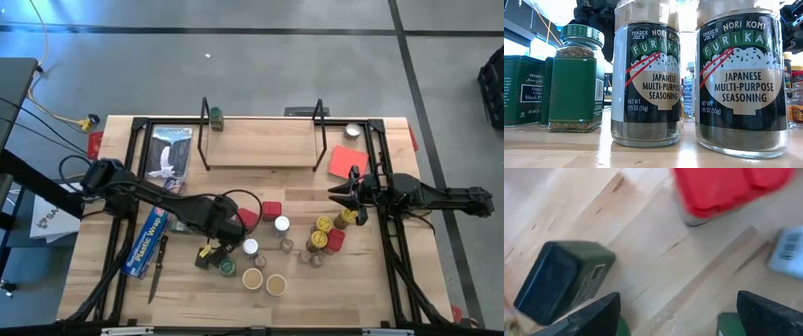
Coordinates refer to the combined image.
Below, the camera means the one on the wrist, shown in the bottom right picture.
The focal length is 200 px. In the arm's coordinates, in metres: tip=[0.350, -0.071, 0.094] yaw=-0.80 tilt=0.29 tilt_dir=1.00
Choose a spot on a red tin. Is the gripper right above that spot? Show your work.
Red tin: pixel (730, 177)
Where the gripper would land: (674, 277)
Error right in the picture ≈ 0.032 m
Error up in the picture ≈ 0.070 m
Picture right, in the arm's axes = (cos(yaw), sin(yaw)) = (cos(-0.80), sin(-0.80)) = (0.697, -0.717)
Picture up, in the arm's axes = (-sin(yaw), cos(yaw)) = (0.717, 0.697)
Move = error right × picture right + error up × picture up = 0.032 × (0.697, -0.717) + 0.070 × (0.717, 0.697) = (0.072, 0.026) m
New position = tip + move = (0.350, -0.071) + (0.072, 0.026) = (0.422, -0.045) m
Length of the move = √(0.072² + 0.026²) = 0.077 m
Lined up (within 0.02 m)? 0.077 ≥ 0.02, so no
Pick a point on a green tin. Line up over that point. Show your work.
Green tin: pixel (563, 279)
Where the gripper would land: (674, 277)
Error right in the picture ≈ -0.075 m
Error up in the picture ≈ 0.009 m
Picture right, in the arm's axes = (cos(yaw), sin(yaw)) = (cos(-0.80), sin(-0.80)) = (0.697, -0.717)
Picture up, in the arm's axes = (-sin(yaw), cos(yaw)) = (0.717, 0.697)
Move = error right × picture right + error up × picture up = -0.075 × (0.697, -0.717) + 0.009 × (0.717, 0.697) = (-0.046, 0.060) m
New position = tip + move = (0.350, -0.071) + (-0.046, 0.060) = (0.304, -0.011) m
Length of the move = √((-0.046)² + 0.060²) = 0.076 m
Lined up before moving (within 0.02 m)? 0.076 ≥ 0.02, so no
